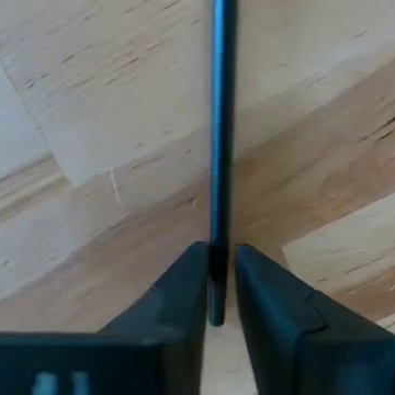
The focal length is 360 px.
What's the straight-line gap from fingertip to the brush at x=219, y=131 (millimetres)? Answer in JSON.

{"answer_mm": 41}

